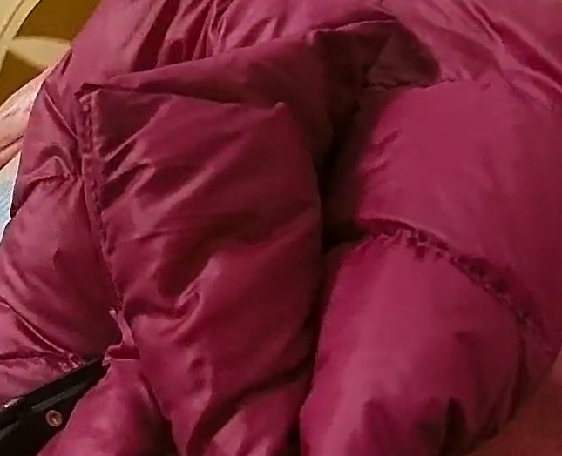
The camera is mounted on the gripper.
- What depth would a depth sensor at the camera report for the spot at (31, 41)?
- It's about 1.84 metres away.
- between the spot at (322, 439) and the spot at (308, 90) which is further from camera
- That's the spot at (308, 90).
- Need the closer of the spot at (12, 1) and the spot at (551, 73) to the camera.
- The spot at (551, 73) is nearer.
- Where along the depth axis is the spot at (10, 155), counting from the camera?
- Somewhere near 1.51 metres.
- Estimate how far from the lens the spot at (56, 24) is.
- 1.81 metres from the camera.
